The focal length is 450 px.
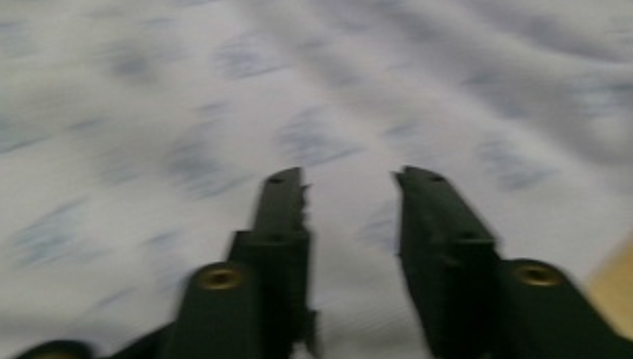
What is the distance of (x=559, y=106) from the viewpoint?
211mm

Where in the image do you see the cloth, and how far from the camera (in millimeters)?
[188, 81], 200 millimeters

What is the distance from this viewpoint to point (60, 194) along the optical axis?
0.172m

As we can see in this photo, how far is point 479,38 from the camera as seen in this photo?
0.747 feet

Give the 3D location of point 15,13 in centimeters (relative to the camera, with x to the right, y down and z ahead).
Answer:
(-14.5, -8.0, 21.2)

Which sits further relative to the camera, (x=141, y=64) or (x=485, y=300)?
(x=141, y=64)

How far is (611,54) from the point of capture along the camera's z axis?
230 mm

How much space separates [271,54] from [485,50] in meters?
0.107

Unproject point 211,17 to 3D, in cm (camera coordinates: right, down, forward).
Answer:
(-5.2, -8.0, 21.9)

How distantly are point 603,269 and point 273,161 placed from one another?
140mm

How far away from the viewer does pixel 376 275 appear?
167 mm

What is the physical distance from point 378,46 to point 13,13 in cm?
17.7

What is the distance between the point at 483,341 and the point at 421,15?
7.62 inches

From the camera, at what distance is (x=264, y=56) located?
0.211 m

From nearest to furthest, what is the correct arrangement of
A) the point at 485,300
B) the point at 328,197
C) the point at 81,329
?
the point at 485,300 < the point at 81,329 < the point at 328,197

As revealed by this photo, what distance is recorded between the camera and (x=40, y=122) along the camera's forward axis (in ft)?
0.607

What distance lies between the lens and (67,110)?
0.618ft

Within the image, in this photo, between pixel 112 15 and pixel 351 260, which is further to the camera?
pixel 112 15
